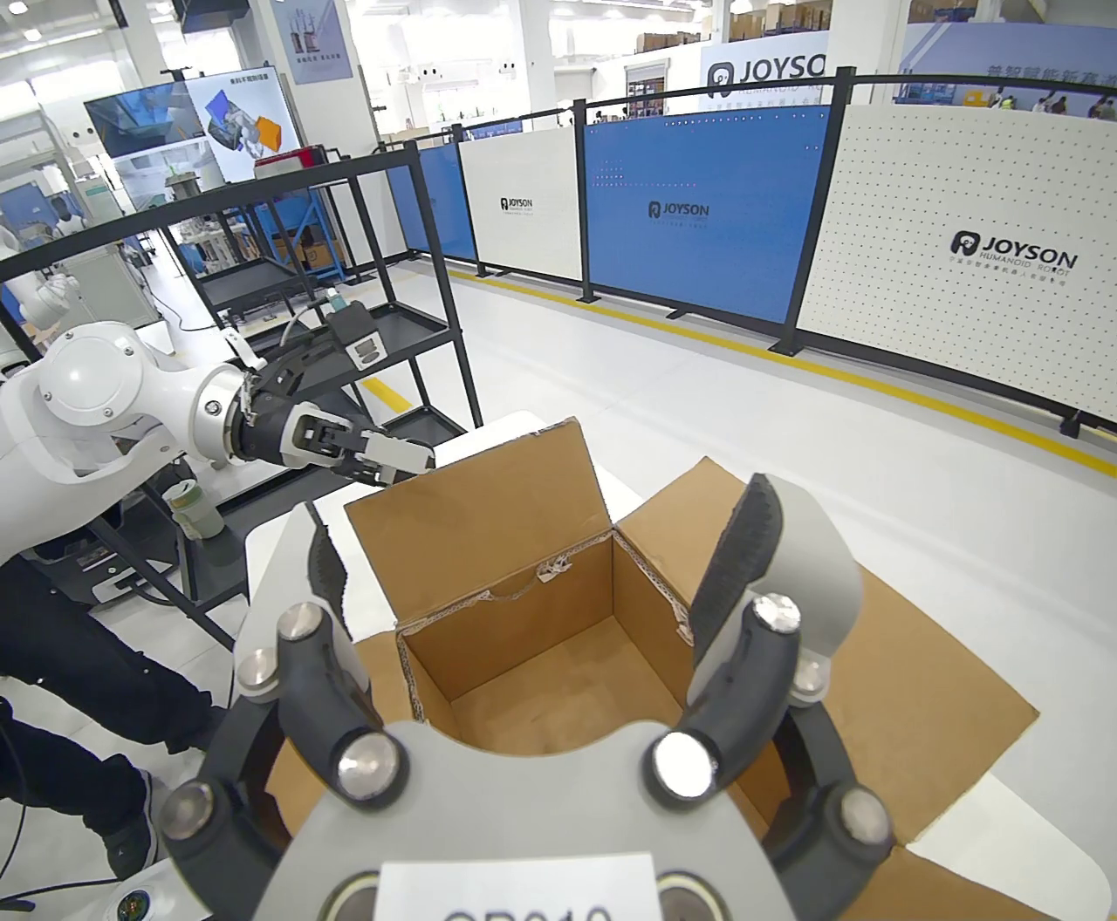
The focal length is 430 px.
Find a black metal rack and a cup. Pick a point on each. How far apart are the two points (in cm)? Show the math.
Black metal rack: pixel (407, 334), depth ~ 97.1 cm
Cup: pixel (195, 513), depth ~ 89.1 cm
Offset in the image plane ~ 58.5 cm
Depth offset = 97.1 - 89.1 = 8.0 cm
Distance = sqrt(offset in the image plane**2 + depth offset**2) = sqrt(58.5**2 + 8.0**2) = 59.0 cm
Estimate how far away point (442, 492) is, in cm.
40.0
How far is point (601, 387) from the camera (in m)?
2.093
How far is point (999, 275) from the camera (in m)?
1.412
